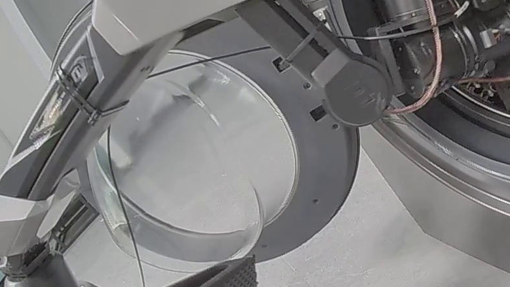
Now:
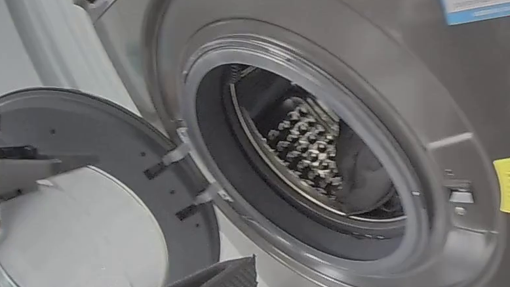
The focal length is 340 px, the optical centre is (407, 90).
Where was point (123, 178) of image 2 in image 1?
[254, 76]
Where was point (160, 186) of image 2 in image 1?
[292, 80]
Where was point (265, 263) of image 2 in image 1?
[404, 174]
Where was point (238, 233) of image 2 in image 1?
[378, 139]
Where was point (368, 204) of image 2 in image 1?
out of view
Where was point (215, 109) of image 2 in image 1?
out of view
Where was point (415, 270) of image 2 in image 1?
out of view
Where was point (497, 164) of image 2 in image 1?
out of view
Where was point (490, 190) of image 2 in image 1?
out of view
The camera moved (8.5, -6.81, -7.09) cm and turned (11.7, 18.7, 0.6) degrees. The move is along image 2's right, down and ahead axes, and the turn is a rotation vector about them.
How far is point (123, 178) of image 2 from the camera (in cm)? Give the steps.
Match in image 1: (254, 76)
Lens distortion: too large to triangulate
Depth ≈ 36.2 cm
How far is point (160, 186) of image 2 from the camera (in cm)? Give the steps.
Match in image 1: (292, 80)
Lens distortion: too large to triangulate
Depth ≈ 38.8 cm
